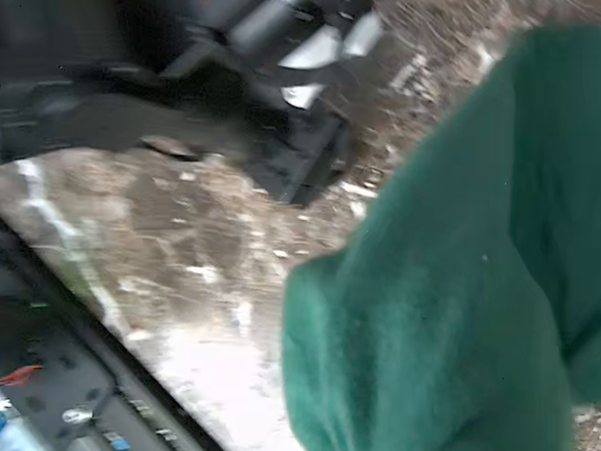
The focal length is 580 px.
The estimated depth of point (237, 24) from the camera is 0.265 meters.
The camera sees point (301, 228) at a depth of 0.501 meters.
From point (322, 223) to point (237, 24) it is 0.250 meters.
